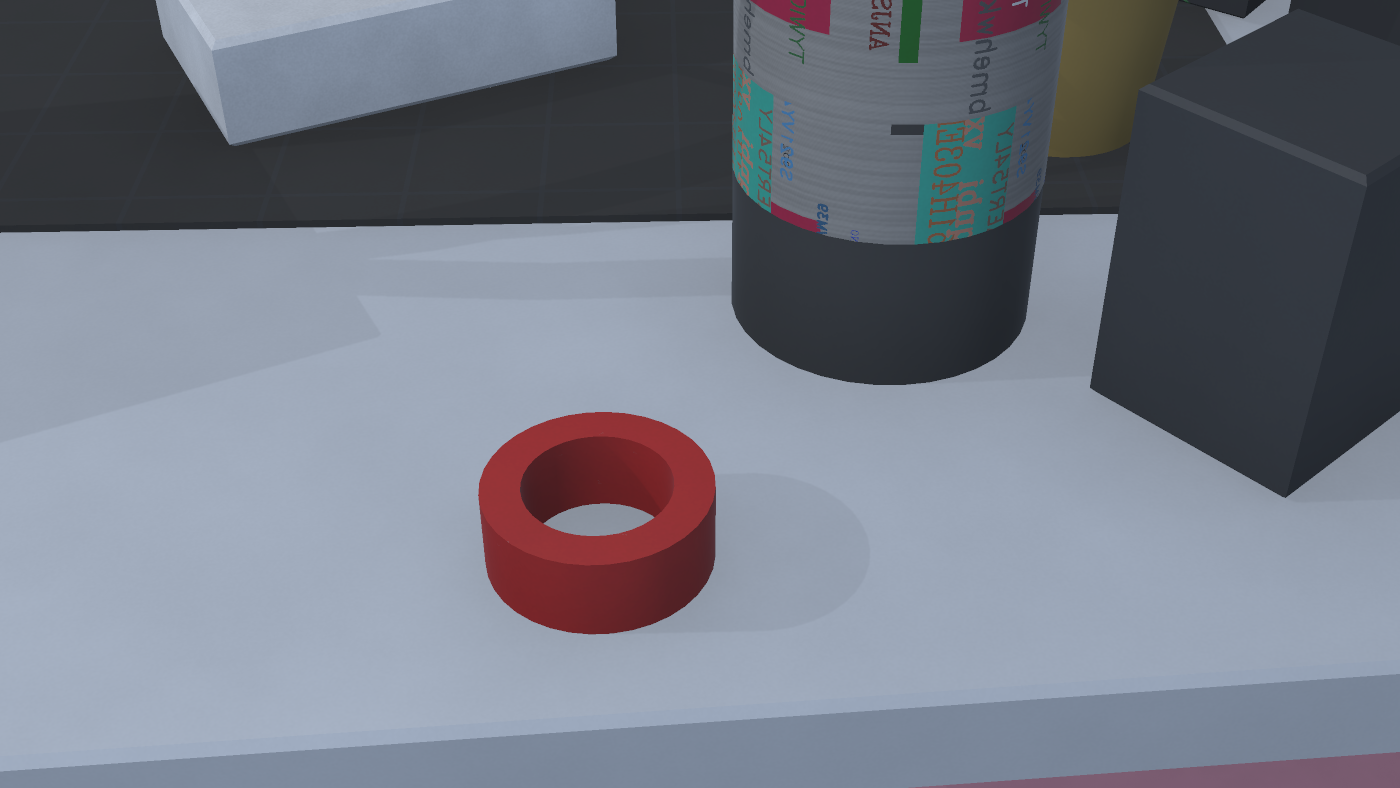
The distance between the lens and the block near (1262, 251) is 0.362 m.
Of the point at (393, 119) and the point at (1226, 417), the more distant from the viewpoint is the point at (393, 119).
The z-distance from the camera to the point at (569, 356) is 0.430 m.
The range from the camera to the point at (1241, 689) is 0.346 m.
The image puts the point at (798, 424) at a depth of 0.408 m.
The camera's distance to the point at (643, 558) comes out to 0.344 m.
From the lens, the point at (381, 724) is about 0.335 m away.
